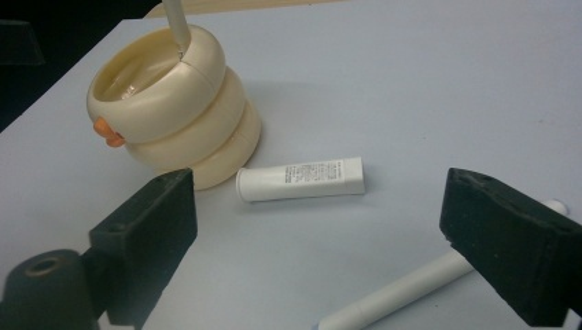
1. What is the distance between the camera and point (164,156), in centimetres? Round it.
Approximately 21 cm.
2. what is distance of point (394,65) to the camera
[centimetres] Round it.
Maybe 26 cm.
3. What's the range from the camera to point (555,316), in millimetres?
63 mm, roughly.
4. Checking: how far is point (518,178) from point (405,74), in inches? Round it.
Roughly 5 in in a straight line.
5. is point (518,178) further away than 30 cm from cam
Nope
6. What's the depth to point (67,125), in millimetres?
395 mm from the camera.
